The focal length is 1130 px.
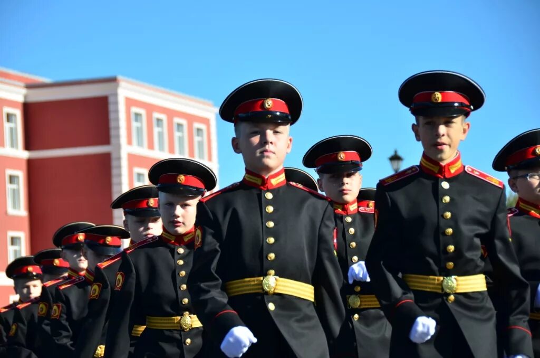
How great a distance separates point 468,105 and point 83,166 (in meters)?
55.2

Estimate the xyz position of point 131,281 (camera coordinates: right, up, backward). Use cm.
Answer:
(-124, -92, -1012)

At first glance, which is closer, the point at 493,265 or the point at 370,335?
the point at 493,265

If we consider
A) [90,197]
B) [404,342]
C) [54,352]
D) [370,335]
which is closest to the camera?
[404,342]

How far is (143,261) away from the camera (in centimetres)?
1028

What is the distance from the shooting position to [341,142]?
37.8 feet

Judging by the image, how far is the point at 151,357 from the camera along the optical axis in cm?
984

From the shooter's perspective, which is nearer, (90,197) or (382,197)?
(382,197)

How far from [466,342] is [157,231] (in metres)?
5.52

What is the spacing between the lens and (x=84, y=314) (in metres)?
13.8

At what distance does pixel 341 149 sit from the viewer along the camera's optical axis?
11.5 m

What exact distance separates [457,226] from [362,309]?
3078 millimetres

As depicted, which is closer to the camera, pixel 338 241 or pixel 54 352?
pixel 338 241

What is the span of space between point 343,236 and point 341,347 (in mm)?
1110

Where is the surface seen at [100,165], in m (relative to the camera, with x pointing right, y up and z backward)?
(-9.24, 0.76, -61.69)

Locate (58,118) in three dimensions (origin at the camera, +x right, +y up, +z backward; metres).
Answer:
(-11.62, 3.34, -62.12)

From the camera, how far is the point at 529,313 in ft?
26.2

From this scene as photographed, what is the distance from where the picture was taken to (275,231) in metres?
7.75

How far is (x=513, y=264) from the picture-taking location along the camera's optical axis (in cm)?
790

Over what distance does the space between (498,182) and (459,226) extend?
1.68 ft

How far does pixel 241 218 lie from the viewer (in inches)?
306

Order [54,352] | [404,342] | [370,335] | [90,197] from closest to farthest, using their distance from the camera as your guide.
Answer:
1. [404,342]
2. [370,335]
3. [54,352]
4. [90,197]

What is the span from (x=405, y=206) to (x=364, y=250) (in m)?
2.98
